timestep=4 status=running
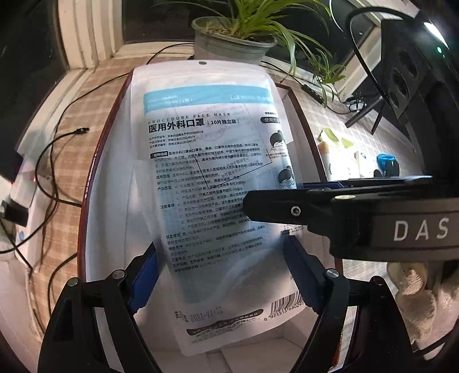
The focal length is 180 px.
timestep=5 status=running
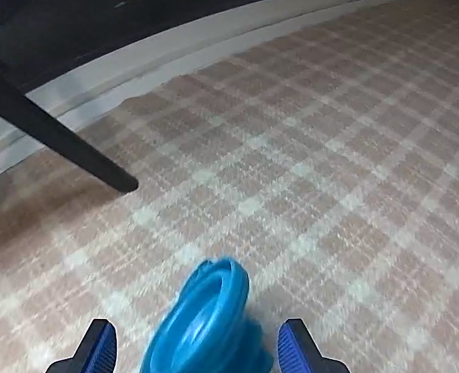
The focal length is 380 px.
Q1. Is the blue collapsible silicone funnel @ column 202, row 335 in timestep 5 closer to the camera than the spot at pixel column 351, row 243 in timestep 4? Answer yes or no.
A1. no

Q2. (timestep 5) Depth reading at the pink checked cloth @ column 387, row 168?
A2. ~250 millimetres

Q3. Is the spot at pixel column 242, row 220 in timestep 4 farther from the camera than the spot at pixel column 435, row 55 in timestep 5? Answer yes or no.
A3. no

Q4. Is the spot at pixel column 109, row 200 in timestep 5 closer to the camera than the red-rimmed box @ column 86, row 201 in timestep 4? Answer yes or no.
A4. no

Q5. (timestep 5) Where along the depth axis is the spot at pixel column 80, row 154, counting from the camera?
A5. ~201 millimetres

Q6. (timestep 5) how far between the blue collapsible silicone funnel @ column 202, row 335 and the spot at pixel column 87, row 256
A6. ~114 millimetres

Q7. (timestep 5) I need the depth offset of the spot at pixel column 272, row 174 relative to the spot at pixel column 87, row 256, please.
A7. ~44 millimetres

